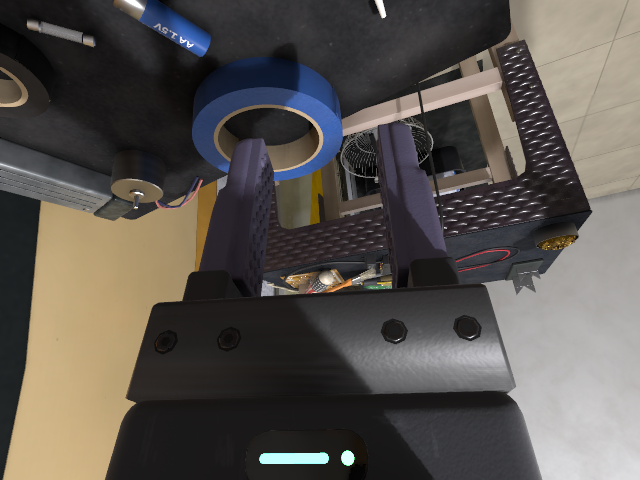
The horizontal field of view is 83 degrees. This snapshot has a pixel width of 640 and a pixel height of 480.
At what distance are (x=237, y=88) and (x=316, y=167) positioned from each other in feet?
0.34

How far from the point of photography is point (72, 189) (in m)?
0.31

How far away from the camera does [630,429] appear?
1868 millimetres

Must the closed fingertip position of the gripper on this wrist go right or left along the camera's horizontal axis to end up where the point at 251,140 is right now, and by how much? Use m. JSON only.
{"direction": "left", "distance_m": 0.024}

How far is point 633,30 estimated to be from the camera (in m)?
1.10

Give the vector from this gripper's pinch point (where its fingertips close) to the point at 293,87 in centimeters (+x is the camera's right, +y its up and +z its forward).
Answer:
(-1.8, 6.5, 10.2)

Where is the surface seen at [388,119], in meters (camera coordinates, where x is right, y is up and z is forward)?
(0.136, 0.239, 0.713)

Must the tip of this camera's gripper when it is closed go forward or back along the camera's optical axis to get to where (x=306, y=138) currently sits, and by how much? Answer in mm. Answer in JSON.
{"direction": "forward", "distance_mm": 180}

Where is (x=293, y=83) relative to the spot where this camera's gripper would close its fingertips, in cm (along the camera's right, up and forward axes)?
(-1.8, 6.8, 10.3)

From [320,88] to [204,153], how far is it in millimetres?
104

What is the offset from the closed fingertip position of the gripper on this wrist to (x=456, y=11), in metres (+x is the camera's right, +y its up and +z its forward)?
(0.080, 0.103, 0.086)

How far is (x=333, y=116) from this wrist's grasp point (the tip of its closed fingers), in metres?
0.14

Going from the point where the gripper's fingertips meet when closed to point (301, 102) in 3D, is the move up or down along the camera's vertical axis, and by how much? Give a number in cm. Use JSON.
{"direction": "up", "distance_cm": 5.9}

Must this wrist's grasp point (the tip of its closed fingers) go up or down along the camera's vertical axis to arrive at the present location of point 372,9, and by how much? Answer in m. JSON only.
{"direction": "up", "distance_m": 0.101}

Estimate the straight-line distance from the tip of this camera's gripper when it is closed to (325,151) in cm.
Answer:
16.9

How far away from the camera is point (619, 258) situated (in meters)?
2.10

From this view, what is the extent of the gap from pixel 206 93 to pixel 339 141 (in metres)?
0.10

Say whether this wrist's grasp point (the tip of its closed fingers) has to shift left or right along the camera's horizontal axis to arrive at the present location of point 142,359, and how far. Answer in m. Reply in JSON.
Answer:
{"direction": "left", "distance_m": 0.035}

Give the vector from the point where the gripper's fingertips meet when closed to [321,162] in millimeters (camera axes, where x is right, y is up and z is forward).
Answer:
(0, 34, 179)

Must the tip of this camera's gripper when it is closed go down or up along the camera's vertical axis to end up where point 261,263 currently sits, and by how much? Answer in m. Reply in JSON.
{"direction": "down", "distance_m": 0.039}
